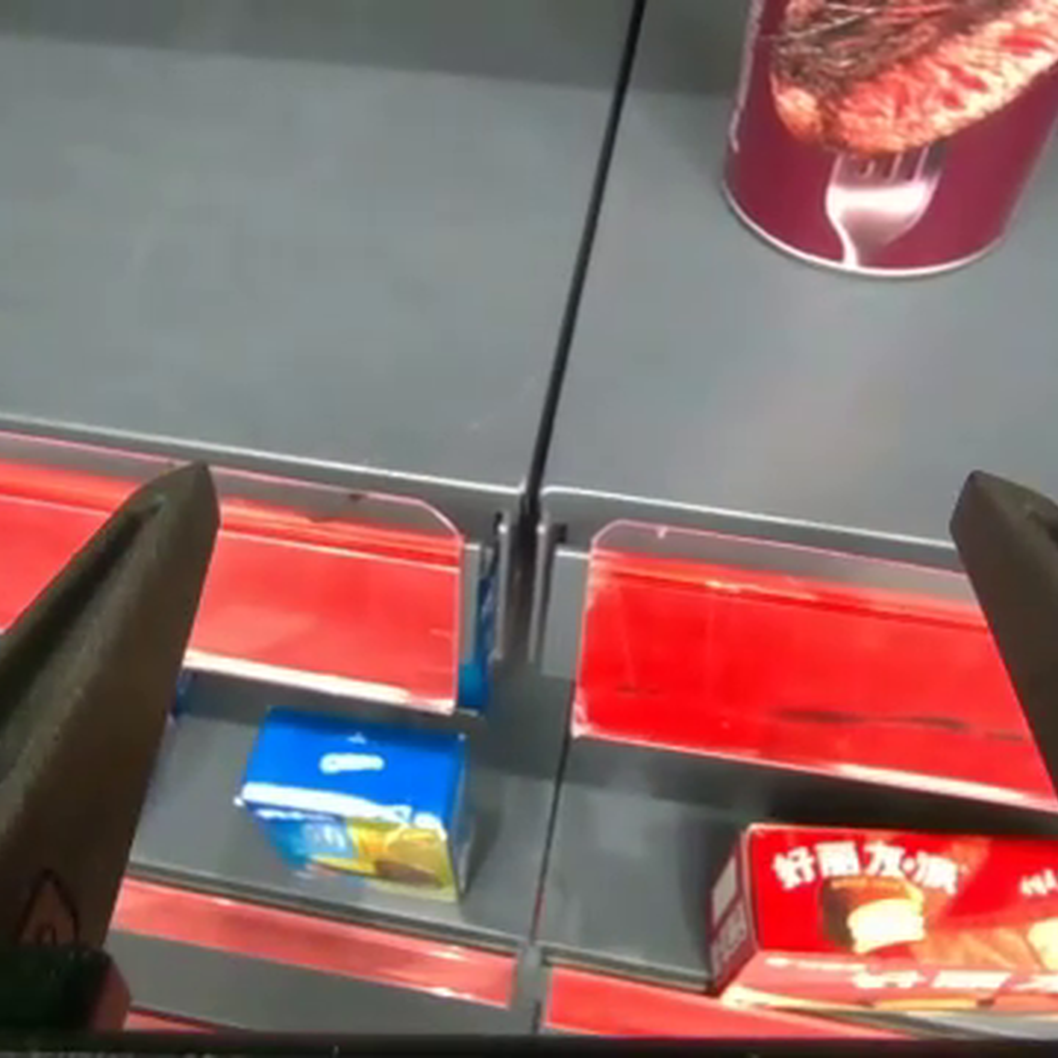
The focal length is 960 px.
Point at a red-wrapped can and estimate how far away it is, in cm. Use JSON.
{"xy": [903, 92], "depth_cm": 18.8}
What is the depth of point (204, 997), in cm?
57.9
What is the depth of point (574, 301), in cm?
22.3
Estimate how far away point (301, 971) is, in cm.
57.1
